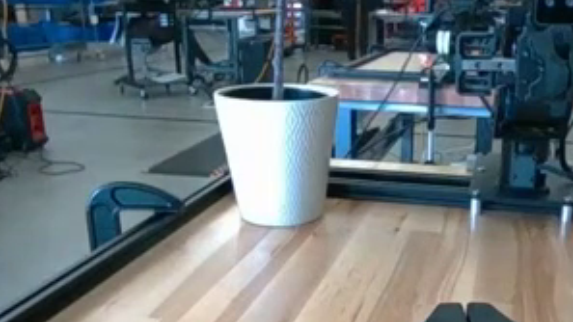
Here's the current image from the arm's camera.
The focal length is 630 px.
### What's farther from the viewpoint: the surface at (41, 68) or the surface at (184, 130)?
surface at (41, 68)

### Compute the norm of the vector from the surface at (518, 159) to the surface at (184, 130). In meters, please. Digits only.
4.92

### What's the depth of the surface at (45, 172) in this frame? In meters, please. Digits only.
4.53

